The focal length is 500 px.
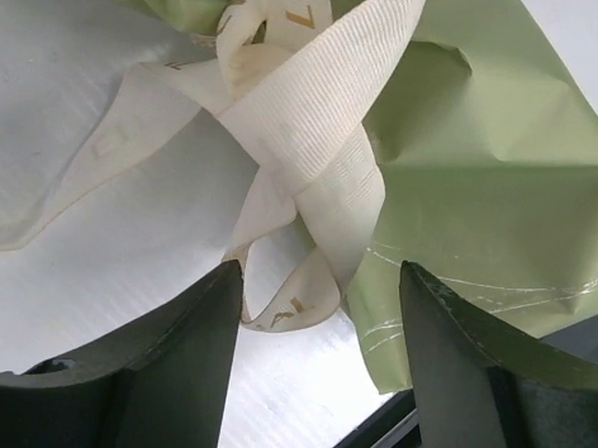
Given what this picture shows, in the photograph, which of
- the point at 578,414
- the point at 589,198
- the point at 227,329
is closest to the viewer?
the point at 578,414

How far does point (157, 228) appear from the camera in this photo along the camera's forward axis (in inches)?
7.41

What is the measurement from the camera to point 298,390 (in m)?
0.23

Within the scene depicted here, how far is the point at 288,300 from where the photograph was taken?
0.601 ft

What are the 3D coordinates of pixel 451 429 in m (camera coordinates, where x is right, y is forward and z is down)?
(0.029, 0.092, 0.039)

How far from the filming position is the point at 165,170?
183 mm

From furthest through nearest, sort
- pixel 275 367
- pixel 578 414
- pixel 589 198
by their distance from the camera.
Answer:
pixel 275 367, pixel 589 198, pixel 578 414

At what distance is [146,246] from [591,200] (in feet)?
0.51

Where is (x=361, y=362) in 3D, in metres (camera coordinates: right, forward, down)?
(0.030, 0.237, 0.066)

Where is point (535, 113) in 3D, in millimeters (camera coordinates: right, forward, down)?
(70, 142, -33)

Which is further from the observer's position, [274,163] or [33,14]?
[33,14]

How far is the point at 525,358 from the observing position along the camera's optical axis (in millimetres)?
76

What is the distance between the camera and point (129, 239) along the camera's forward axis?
0.612 feet

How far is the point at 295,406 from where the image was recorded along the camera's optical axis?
0.763 feet

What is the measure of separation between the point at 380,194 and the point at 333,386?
5.04 inches

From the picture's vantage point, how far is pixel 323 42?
0.341 ft

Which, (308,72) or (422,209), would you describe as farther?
(422,209)

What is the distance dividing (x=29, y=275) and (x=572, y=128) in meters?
0.19

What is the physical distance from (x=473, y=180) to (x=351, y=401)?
13.6cm

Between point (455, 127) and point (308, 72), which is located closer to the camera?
point (308, 72)

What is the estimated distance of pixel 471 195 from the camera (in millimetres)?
161

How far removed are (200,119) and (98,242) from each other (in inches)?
2.28

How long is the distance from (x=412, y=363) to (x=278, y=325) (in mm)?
68
